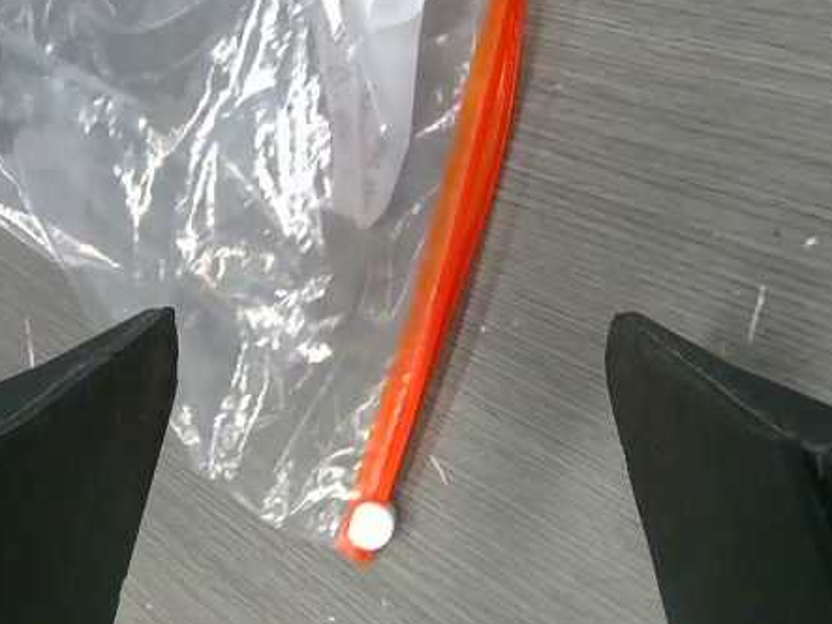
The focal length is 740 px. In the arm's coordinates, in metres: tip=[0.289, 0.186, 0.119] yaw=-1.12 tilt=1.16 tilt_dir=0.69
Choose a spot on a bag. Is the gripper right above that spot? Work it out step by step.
Bag: at (228, 31)
Where the gripper would land: (548, 356)
Offset right in the picture: about -0.138 m
Offset up in the picture: about 0.148 m
Picture right, in the arm's axes = (cos(yaw), sin(yaw)) = (cos(-1.12), sin(-1.12)) = (0.436, -0.900)
Picture up, in the arm's axes = (-sin(yaw), cos(yaw)) = (0.900, 0.436)
Move = offset right * picture right + offset up * picture up = -0.138 * (0.436, -0.900) + 0.148 * (0.900, 0.436) = (0.073, 0.189) m
Target = tip + move = (0.289, 0.186) + (0.073, 0.189) = (0.362, 0.375) m
Distance to move = sqrt(0.073^2 + 0.189^2) = 0.203 m
Lined up (within 0.02 m)? 0.203 >= 0.02, so no
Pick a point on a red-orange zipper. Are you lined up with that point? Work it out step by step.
Red-orange zipper: at (481, 130)
Where the gripper would land: (548, 356)
Offset right in the picture: about -0.016 m
Offset up in the picture: about 0.075 m
Picture right, in the arm's axes = (cos(yaw), sin(yaw)) = (cos(-1.12), sin(-1.12)) = (0.436, -0.900)
Picture up, in the arm's axes = (-sin(yaw), cos(yaw)) = (0.900, 0.436)
Move = offset right * picture right + offset up * picture up = -0.016 * (0.436, -0.900) + 0.075 * (0.900, 0.436) = (0.061, 0.047) m
Target = tip + move = (0.289, 0.186) + (0.061, 0.047) = (0.350, 0.233) m
Distance to move = sqrt(0.061^2 + 0.047^2) = 0.077 m
Lined up (within 0.02 m)? 0.077 >= 0.02, so no
